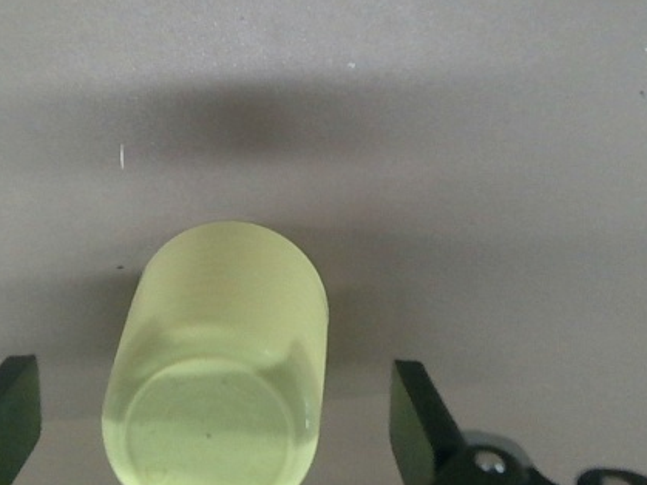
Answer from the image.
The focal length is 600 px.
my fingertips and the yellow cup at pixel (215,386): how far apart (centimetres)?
About 1.7 cm from the yellow cup at pixel (215,386).
